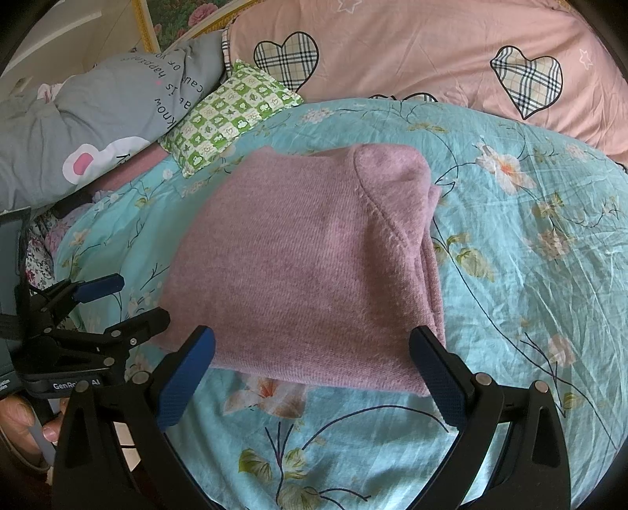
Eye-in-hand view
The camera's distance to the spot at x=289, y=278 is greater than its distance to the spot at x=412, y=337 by 0.05 m.
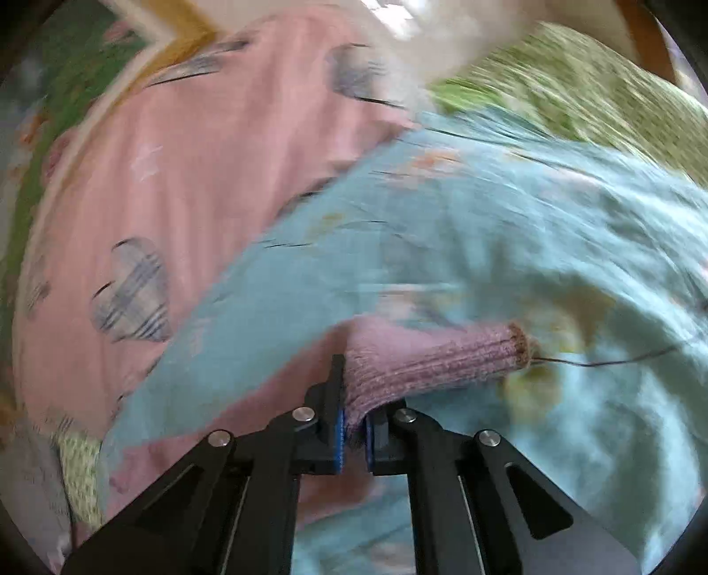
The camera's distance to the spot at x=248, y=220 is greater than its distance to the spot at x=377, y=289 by 0.18 m.
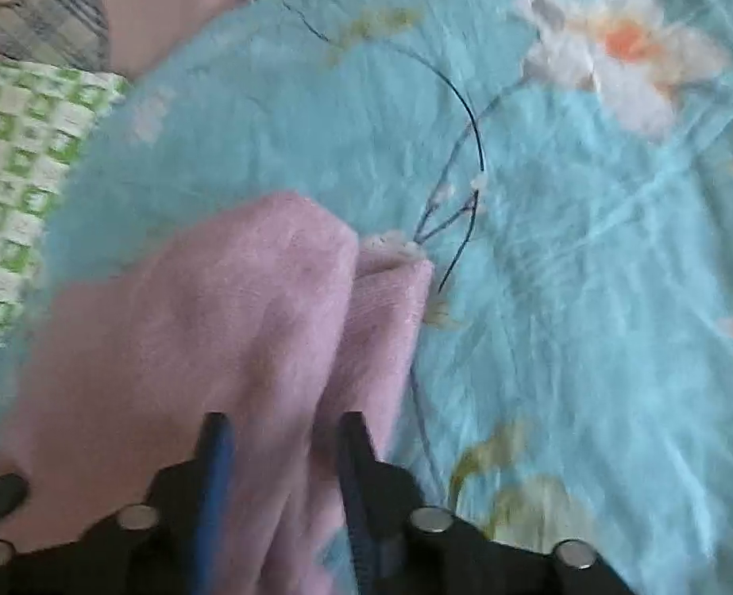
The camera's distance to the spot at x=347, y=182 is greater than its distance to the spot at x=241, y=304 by 0.08 m.
